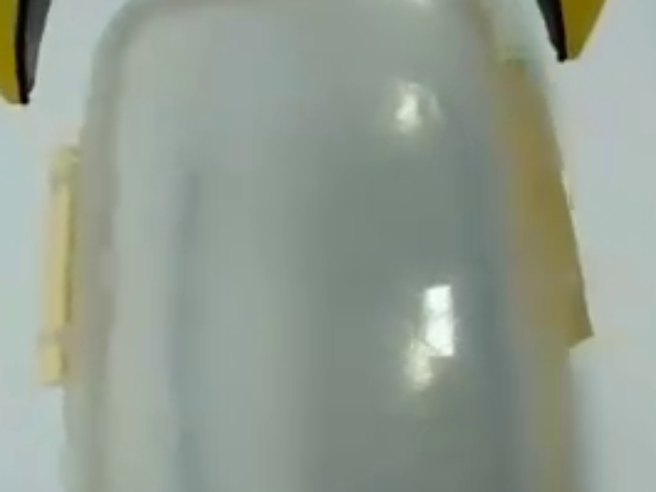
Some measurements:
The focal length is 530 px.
camera-to-cloudy container seen at [313, 292] distance (inches): 6.8
camera-to-spot at [404, 186] distance (inches): 7.1
camera-to-spot at [382, 181] distance (inches): 7.1
camera-to-spot at [25, 270] distance (inches): 8.0
camera-to-spot at [330, 156] distance (inches): 7.3
camera-to-spot at [654, 97] distance (inches): 6.8
depth to the spot at [65, 87] (inches): 9.1
the spot at [8, 317] z-depth (inches): 7.8
